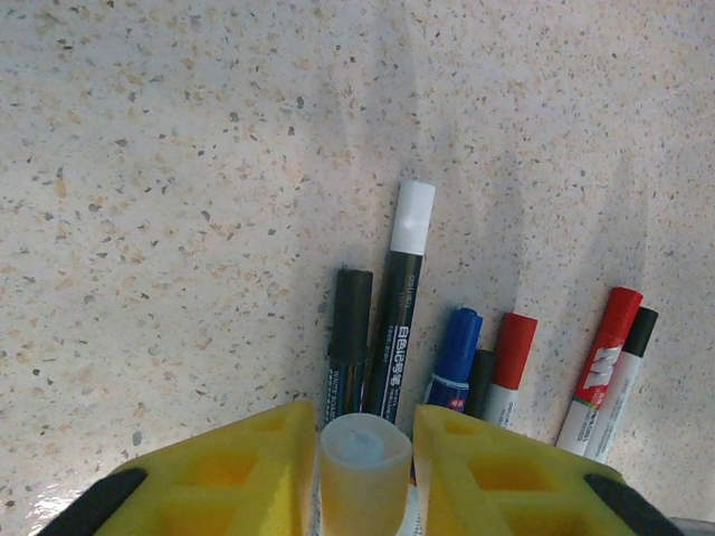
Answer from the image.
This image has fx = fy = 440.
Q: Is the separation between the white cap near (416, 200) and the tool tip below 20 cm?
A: yes
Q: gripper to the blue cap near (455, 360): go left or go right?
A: Easy: right.
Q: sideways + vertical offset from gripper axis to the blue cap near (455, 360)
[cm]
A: Go 4.3 cm to the right and 5.9 cm down.
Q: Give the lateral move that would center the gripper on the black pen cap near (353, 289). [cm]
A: 0.4 cm to the left, roughly.
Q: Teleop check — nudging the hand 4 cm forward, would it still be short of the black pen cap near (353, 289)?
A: yes
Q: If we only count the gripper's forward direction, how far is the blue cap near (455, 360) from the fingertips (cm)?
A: 9.6 cm in the pointing direction.
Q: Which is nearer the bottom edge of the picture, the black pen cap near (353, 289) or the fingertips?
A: The fingertips are closer to the bottom edge than the black pen cap near (353, 289).
